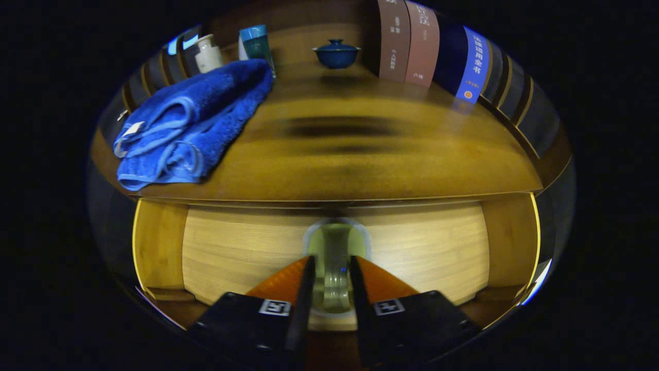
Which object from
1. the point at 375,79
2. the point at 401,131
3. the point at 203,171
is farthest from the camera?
the point at 375,79

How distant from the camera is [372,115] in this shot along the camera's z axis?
0.122 metres

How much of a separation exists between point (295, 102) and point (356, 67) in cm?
16.1

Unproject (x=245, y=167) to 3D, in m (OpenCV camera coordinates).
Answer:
(-0.058, -0.019, 0.100)

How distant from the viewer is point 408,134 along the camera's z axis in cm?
10.9

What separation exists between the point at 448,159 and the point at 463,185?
2.4 cm

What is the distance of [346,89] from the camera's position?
149 mm

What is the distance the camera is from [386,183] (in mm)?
90

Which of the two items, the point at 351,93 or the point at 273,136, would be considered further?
the point at 351,93

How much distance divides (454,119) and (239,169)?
0.651 feet

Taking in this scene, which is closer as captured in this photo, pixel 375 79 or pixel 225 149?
pixel 225 149

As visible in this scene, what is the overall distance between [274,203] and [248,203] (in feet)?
0.057

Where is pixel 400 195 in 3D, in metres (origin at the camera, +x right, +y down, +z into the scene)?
(0.036, 0.002, 0.085)

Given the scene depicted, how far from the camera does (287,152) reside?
0.104 m

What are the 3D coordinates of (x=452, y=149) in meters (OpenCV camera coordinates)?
(0.091, -0.038, 0.102)

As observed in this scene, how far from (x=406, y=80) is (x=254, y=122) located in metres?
0.198

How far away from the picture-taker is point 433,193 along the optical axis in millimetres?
84

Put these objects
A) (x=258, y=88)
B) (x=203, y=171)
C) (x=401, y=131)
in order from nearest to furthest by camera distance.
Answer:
(x=203, y=171), (x=401, y=131), (x=258, y=88)

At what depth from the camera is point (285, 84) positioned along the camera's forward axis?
16.9 centimetres

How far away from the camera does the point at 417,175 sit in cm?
9.1

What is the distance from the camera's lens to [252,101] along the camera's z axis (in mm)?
127

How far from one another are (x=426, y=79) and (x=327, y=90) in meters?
0.140
